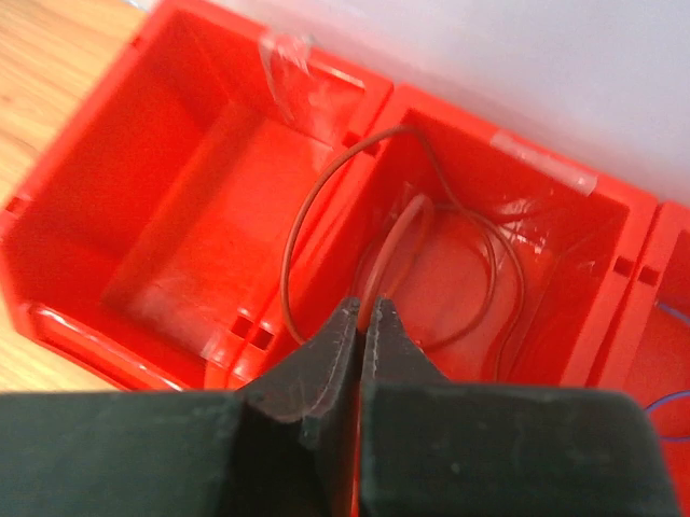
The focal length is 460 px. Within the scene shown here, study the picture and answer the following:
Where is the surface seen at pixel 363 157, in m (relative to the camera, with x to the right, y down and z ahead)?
(0.008, -0.042, 0.192)

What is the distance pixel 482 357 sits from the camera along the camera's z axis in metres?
0.239

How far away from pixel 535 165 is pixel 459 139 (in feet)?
0.109

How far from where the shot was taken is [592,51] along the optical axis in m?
0.151

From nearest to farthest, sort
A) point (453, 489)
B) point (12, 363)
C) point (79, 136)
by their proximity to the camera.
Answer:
point (453, 489) < point (79, 136) < point (12, 363)

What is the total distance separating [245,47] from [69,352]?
6.55 inches

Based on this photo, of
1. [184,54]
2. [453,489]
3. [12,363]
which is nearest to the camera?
[453,489]

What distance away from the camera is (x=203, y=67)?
0.251 meters

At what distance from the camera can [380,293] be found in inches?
9.91

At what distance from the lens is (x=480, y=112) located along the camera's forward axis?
212 millimetres

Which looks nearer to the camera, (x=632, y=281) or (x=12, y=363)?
(x=632, y=281)

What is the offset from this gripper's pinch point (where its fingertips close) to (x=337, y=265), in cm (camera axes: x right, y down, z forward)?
(-0.8, -1.4, 5.4)

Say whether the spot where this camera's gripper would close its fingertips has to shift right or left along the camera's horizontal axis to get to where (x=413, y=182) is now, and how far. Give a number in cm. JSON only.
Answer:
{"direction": "right", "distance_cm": 3.0}

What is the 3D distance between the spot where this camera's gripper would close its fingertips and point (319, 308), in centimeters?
6.0

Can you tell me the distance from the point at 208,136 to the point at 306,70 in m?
0.101

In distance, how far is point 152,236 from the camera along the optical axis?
274 millimetres

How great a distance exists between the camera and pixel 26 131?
302 millimetres

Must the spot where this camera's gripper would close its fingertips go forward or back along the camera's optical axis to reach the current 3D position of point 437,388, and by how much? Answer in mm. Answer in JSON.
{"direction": "back", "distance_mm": 115}

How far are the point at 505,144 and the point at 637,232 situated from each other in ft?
0.206

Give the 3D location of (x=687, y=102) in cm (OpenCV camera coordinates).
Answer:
(11.6, -5.3, 14.7)

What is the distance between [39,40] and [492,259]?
12.84 inches

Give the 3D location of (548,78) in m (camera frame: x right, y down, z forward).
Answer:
(0.079, -0.070, 0.172)

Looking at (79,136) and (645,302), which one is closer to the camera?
(645,302)

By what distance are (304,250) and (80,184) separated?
114mm

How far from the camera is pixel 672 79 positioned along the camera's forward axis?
0.469ft

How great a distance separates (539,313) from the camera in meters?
0.235

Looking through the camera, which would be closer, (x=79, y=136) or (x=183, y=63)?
(x=79, y=136)
